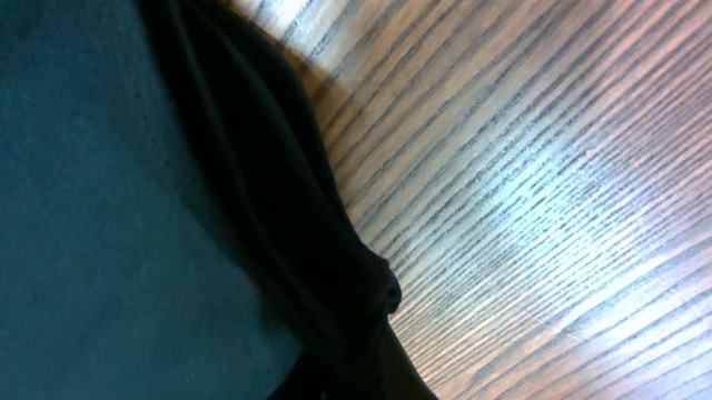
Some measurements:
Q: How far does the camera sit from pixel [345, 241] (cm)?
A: 12.8 centimetres.
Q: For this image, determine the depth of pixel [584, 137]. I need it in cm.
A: 11.2 centimetres.
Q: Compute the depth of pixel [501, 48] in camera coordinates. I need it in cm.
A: 10.1 centimetres.
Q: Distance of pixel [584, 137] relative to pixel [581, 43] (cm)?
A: 2.8 centimetres.
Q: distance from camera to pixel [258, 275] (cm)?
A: 14.0 centimetres.
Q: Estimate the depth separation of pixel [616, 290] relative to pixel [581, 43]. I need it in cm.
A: 4.0 centimetres.
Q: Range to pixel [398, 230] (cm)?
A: 13.2 centimetres.
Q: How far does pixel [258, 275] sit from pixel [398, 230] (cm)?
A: 5.7 centimetres.
